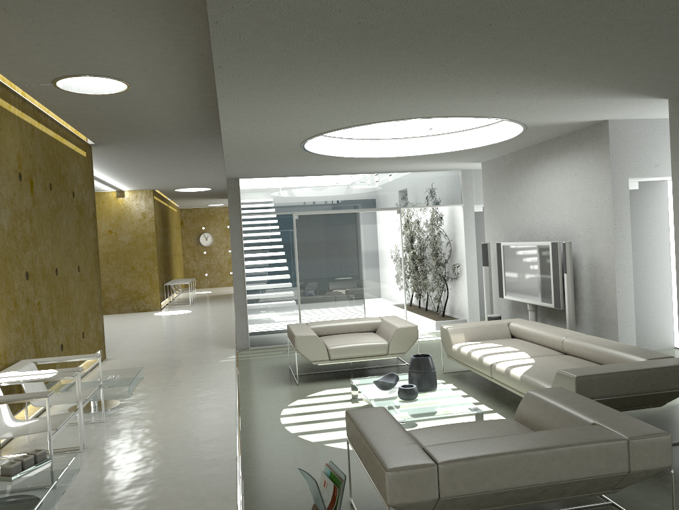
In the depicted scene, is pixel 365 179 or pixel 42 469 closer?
pixel 42 469

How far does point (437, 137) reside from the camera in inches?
303

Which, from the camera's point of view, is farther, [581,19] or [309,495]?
[309,495]

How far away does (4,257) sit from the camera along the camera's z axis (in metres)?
5.41

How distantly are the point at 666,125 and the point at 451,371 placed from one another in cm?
354

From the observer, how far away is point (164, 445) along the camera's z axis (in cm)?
491

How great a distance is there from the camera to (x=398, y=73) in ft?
12.7

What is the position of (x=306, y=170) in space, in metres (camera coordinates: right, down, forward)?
(-0.51, -1.27, 8.87)

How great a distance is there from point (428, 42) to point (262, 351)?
6.51 meters

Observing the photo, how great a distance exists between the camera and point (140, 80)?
577 cm

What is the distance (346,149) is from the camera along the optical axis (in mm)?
7568

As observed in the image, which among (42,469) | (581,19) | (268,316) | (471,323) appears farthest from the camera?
(268,316)

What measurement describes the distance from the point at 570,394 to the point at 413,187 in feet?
21.1

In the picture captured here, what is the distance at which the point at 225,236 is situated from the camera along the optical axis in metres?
24.1

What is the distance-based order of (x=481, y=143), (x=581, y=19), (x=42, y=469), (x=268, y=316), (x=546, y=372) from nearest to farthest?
(x=581, y=19), (x=42, y=469), (x=546, y=372), (x=481, y=143), (x=268, y=316)

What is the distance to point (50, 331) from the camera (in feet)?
21.6

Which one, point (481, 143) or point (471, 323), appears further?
point (481, 143)

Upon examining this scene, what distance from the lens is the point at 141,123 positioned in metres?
7.67

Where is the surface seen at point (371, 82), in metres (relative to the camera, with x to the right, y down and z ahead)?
(0.22, -1.19, 4.07)

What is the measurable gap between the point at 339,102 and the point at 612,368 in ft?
9.37

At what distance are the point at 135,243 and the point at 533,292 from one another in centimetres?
1168

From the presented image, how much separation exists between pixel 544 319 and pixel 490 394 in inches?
80.9

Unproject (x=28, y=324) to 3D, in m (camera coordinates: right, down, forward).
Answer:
(-3.12, 0.70, 5.90)
